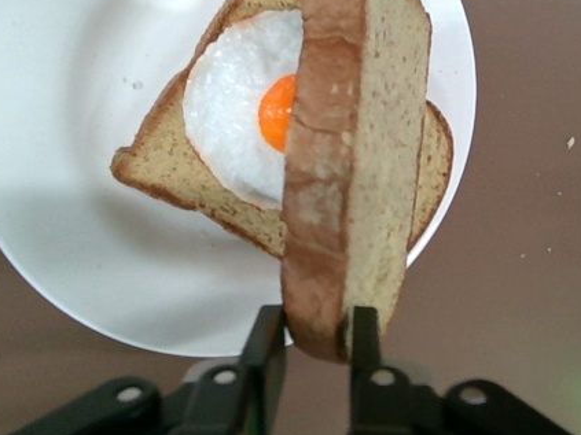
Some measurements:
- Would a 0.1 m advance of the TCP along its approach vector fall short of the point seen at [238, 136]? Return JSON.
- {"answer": false}
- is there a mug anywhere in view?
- No, there's no mug in view.
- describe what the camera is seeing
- A black gripper is at a slice of bread over a fried egg and another bread slice on a white plate, all on a brown surface.
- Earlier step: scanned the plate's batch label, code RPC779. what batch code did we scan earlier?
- The batch code scanned was RPC779.
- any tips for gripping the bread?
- Light grip, don't squash it.
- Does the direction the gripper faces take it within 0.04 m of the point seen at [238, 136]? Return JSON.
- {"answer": false}
